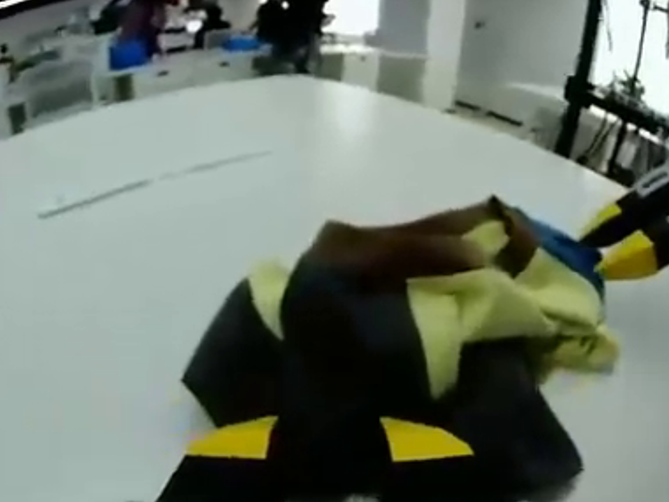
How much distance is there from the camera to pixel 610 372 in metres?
0.17

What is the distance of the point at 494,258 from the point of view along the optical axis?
0.19 m

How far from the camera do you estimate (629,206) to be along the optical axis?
19.1 cm

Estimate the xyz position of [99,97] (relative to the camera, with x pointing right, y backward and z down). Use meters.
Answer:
(-1.342, -1.699, -0.896)

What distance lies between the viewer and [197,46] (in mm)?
3874

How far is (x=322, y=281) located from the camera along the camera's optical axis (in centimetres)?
14.9

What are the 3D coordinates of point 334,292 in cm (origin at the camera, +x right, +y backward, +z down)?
(0.0, -14.7, 1.6)

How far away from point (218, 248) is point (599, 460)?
0.27 meters

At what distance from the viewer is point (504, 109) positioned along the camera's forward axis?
4291 millimetres

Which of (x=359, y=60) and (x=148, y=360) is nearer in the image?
(x=148, y=360)

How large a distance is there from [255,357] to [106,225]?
8.94 inches

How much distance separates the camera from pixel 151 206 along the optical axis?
1.021 feet

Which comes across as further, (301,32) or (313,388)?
(301,32)

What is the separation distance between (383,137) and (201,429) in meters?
0.47

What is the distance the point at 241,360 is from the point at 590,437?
0.577ft

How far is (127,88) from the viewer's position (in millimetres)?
1822

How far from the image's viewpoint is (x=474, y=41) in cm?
422.5

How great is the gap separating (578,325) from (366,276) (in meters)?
0.13

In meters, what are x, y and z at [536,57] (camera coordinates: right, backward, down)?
(2.525, -3.711, -2.445)

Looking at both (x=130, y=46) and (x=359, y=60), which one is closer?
(x=130, y=46)

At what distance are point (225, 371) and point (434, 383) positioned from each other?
0.269 feet

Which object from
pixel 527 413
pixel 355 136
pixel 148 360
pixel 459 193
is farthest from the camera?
pixel 355 136

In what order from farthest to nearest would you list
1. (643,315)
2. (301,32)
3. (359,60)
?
(359,60)
(301,32)
(643,315)
